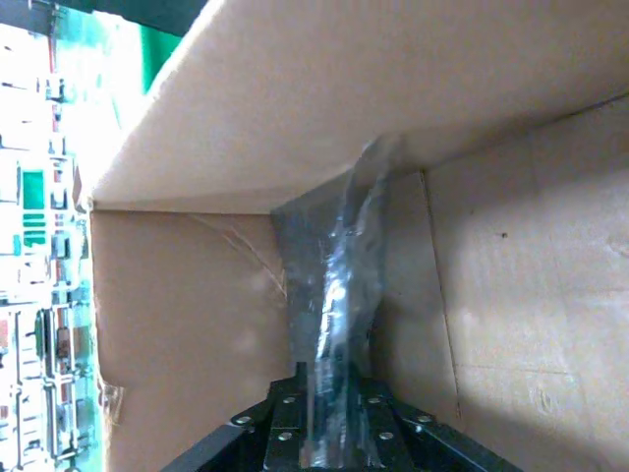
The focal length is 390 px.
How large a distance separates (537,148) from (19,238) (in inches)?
266.04

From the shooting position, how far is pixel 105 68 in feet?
3.334

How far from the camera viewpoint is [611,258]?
0.165m

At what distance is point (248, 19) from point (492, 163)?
161 mm

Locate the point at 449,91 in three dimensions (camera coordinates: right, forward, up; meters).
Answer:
(0.051, 0.142, 0.052)

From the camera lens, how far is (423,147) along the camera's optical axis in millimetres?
195

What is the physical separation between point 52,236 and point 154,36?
6042 millimetres

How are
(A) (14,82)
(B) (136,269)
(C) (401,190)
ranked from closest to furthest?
(B) (136,269) < (C) (401,190) < (A) (14,82)

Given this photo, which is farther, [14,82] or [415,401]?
[14,82]

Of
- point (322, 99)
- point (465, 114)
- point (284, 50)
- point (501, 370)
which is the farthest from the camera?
point (501, 370)

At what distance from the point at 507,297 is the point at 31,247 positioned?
6739 mm

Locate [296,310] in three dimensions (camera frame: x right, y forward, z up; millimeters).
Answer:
(-12, 286, -56)

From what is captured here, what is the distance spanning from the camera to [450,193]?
0.227m

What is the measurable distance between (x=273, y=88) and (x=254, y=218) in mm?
168

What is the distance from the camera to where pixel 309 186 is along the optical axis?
0.235m

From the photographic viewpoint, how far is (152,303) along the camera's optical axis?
23.1 cm

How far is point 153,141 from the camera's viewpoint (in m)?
0.150

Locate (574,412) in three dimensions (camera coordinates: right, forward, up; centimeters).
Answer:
(12.2, 17.7, -8.3)

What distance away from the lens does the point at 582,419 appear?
0.575 feet

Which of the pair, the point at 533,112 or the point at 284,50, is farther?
the point at 533,112

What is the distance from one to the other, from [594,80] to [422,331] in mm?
160

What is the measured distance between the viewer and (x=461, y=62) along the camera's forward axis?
12.3 centimetres
